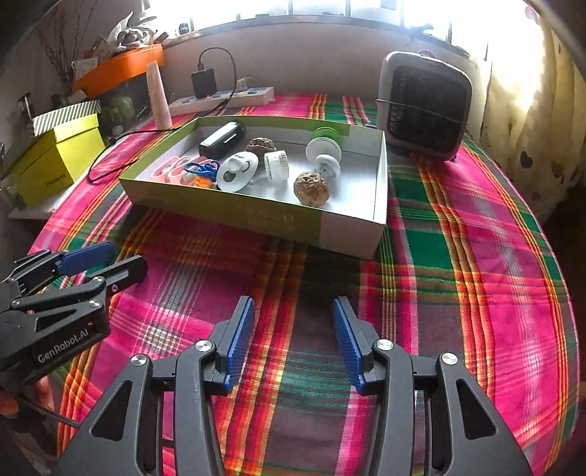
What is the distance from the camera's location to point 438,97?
6.73 inches

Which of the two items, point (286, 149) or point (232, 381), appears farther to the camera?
point (286, 149)

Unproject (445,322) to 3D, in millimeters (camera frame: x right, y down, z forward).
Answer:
(98, 49, 113)

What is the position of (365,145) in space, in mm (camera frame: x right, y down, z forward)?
(81, -109, 220)

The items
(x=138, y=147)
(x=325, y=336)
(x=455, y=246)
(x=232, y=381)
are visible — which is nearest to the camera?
(x=232, y=381)

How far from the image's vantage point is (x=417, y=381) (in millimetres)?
62

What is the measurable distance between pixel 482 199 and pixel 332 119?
252 millimetres

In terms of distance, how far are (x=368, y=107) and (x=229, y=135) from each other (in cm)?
31.2

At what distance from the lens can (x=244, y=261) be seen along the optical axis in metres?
0.15

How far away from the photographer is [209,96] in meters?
0.39

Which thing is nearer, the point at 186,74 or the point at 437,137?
the point at 437,137

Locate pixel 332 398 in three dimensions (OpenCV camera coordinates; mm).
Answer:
(21, 77, 93)

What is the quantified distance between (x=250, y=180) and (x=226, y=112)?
261 mm

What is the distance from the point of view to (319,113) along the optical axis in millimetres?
335

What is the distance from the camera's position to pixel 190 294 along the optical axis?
13.3 centimetres

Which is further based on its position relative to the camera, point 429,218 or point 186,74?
point 186,74

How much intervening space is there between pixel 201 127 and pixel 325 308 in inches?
11.04

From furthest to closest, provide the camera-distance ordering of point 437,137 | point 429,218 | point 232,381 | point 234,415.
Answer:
point 437,137 → point 429,218 → point 234,415 → point 232,381

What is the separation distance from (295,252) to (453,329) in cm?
11.9

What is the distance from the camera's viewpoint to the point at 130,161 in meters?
0.27

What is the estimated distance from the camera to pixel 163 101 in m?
0.30

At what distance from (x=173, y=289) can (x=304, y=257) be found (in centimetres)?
9.2

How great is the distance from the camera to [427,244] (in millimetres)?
152
